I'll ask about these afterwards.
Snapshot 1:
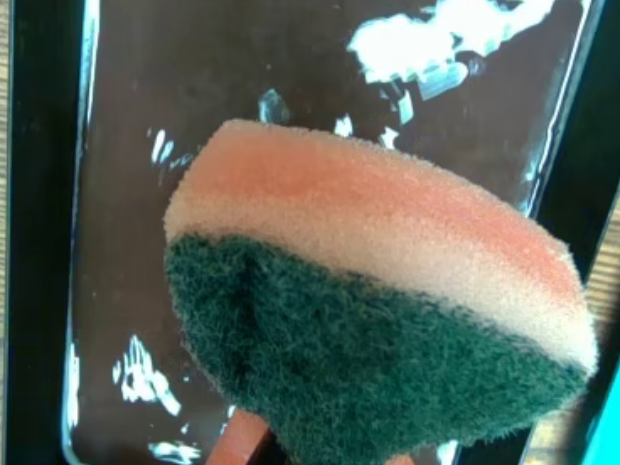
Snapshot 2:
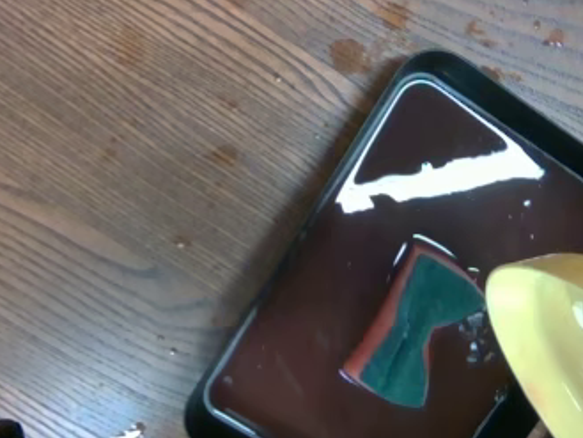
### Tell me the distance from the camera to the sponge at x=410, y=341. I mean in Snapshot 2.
About 366 mm from the camera.

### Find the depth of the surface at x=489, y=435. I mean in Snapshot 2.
Its depth is about 368 mm.

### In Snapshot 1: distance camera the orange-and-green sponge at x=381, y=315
Approximately 59 mm.

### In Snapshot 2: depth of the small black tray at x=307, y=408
Its depth is about 370 mm.

